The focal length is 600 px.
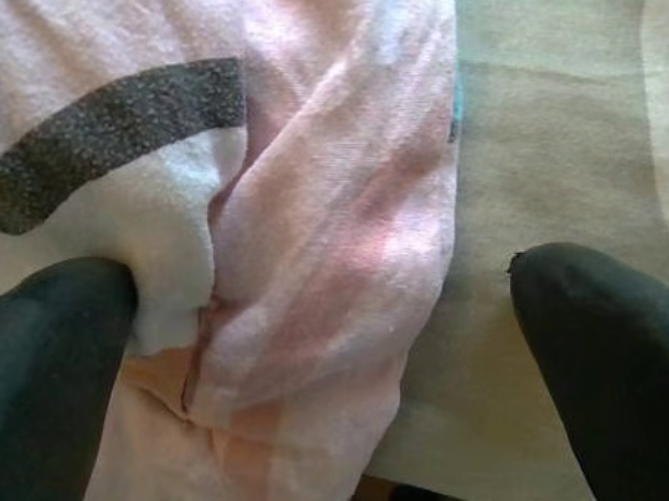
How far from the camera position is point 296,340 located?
0.327 feet

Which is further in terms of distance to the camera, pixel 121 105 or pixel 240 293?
pixel 240 293

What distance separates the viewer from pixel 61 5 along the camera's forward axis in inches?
3.04

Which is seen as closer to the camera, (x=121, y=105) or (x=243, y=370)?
(x=121, y=105)

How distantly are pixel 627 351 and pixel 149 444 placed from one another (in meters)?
0.096

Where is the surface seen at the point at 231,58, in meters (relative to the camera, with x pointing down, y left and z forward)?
(-0.027, 0.015, 0.084)

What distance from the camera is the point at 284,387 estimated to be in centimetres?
10.5

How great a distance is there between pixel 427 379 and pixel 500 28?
0.223 ft

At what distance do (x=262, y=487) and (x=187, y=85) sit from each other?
0.081 m

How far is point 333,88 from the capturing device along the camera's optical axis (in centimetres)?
9.2

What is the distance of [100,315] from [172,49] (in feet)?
0.126

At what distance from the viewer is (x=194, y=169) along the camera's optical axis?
82 mm

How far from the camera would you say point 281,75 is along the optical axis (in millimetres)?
93

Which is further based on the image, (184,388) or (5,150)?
(184,388)

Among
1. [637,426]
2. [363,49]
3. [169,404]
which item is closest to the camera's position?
[637,426]

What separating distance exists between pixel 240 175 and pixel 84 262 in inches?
1.06

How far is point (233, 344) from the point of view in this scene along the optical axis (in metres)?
0.099

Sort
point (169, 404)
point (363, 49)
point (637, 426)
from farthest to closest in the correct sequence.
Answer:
1. point (169, 404)
2. point (363, 49)
3. point (637, 426)

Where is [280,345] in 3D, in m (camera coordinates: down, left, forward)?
(0.017, 0.010, 0.100)

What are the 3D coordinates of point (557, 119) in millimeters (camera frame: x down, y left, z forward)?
(-23, -39, 106)

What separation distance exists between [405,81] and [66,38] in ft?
0.166

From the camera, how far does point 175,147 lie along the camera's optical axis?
0.264ft

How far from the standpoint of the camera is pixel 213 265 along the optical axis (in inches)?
3.67
